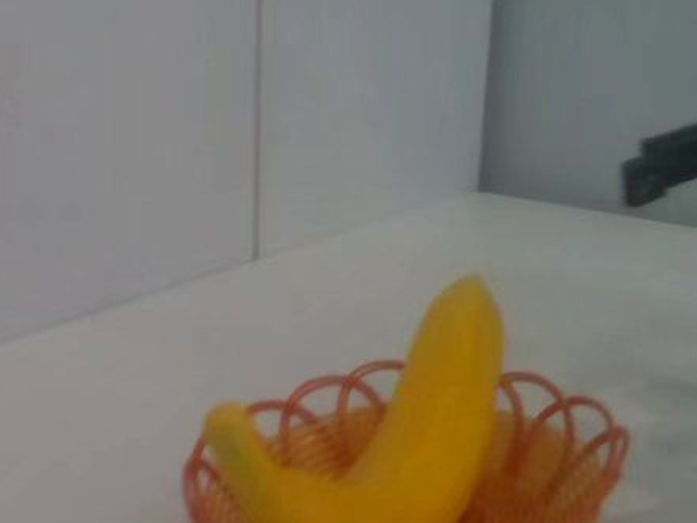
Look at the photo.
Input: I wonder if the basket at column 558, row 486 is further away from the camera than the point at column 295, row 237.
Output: no
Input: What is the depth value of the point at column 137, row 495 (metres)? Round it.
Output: 0.39 metres
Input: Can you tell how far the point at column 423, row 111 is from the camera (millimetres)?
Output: 863 millimetres
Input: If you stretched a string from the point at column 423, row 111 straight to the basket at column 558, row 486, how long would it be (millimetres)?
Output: 535 millimetres
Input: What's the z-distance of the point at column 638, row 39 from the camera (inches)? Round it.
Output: 38 inches
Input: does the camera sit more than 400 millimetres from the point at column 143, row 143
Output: yes
